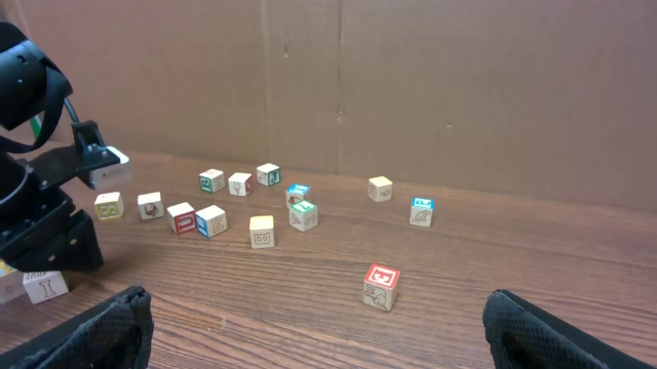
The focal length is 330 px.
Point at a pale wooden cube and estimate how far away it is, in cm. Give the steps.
Pixel: (382, 277)
Opposite edges: (375, 306), (385, 267)
Size in pixels = √((385 − 375)² + (306 − 267)²) = 40 px
Physical size ≈ 4.1 cm
Distance from the camera = focal length × physical size ÷ size in pixels = 330 × 4.1 ÷ 40 = 33.8 cm
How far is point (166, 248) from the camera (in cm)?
43.0
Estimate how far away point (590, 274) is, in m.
0.386
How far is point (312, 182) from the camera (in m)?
0.620
